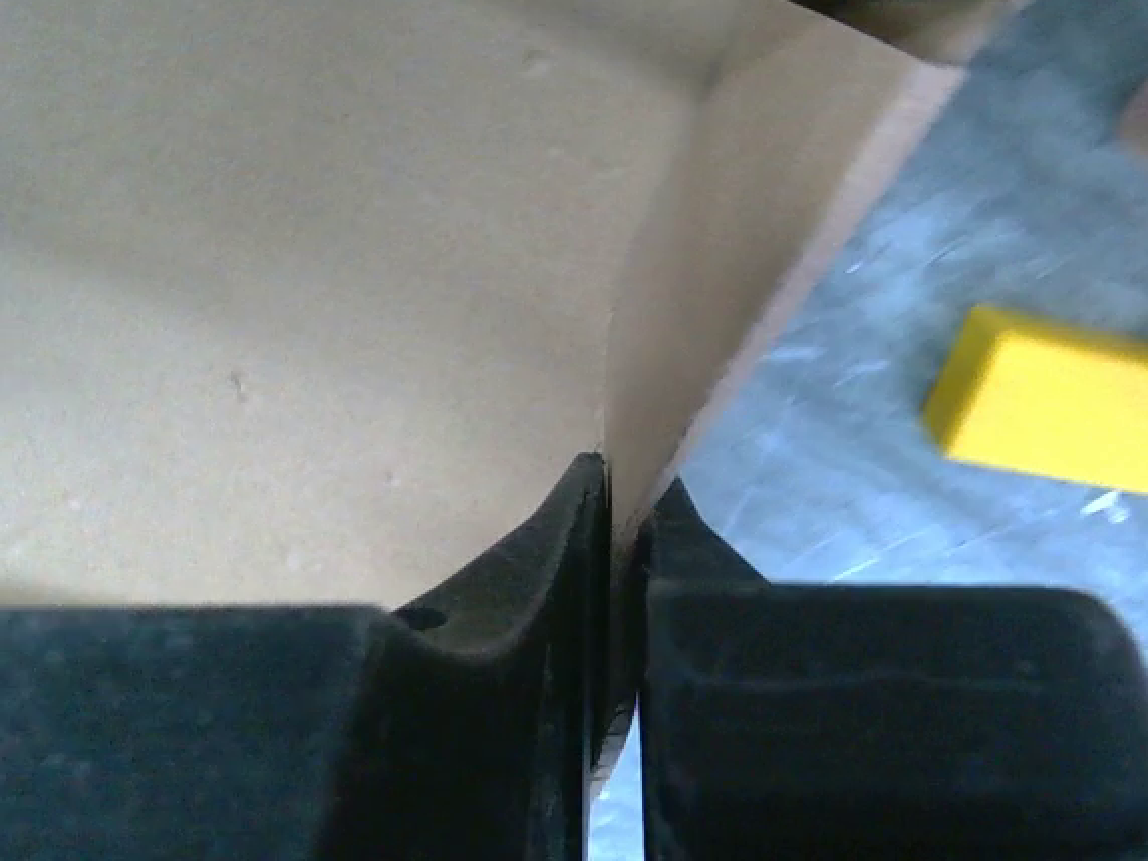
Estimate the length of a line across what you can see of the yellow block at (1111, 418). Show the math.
Physical size: about 3.0 cm
Edge pixels: (1100, 483), (1126, 339)
Size in pixels = sqrt((1126 - 1100)^2 + (483 - 339)^2) = 146 px
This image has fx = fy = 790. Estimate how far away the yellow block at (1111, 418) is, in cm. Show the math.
Distance from the camera = focal length * physical size / size in pixels = 790 * 3.0 / 146 = 16.2 cm
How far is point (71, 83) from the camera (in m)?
0.12
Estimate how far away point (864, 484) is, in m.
0.17
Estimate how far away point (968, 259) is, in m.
0.15
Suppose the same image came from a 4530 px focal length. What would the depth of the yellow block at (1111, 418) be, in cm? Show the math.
Distance from the camera = focal length * physical size / size in pixels = 4530 * 3.0 / 146 = 93.1 cm
